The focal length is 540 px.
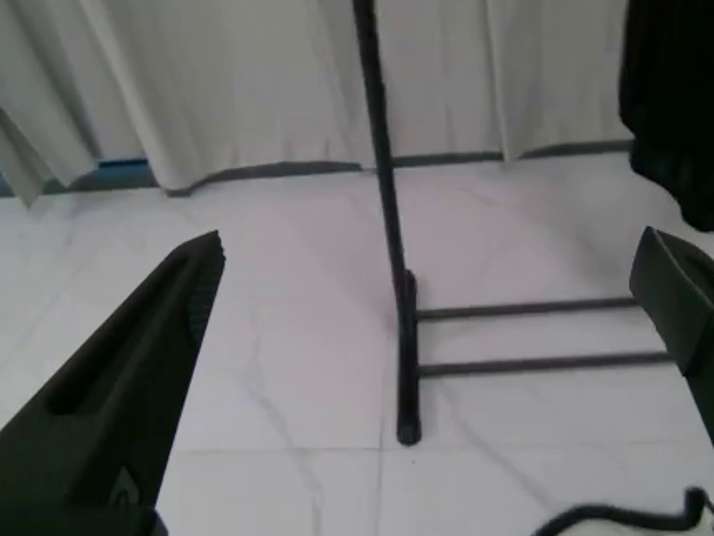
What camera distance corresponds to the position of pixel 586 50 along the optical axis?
1.39m

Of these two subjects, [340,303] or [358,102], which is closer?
[340,303]

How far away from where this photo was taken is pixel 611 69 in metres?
1.40

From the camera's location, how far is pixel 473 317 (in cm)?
109.6

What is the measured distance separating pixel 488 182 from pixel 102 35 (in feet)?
3.38

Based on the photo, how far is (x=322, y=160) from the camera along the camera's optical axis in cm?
162.3

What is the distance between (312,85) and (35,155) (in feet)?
2.53

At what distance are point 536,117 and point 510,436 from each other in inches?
37.97

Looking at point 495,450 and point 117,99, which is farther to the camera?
point 117,99

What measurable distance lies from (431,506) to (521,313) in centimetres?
44.1

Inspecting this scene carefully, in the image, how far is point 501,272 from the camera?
1.20 meters

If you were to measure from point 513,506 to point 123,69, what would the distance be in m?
1.30

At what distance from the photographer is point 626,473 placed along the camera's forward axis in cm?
79.8

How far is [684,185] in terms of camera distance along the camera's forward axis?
28.54 inches

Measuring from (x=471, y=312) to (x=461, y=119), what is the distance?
67.6 centimetres

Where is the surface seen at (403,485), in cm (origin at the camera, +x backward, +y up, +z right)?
(-84.1, -33.7, 7.4)

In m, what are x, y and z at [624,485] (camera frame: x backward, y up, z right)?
(-0.785, -0.324, 0.400)

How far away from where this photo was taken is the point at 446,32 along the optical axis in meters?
1.41

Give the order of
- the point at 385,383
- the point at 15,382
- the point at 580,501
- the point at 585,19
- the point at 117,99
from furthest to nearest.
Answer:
the point at 117,99
the point at 585,19
the point at 15,382
the point at 385,383
the point at 580,501

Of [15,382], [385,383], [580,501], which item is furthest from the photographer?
[15,382]

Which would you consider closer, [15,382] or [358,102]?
[15,382]

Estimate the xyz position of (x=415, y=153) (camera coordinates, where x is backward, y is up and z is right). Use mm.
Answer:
(-1587, 336, 175)

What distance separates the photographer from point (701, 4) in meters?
0.61
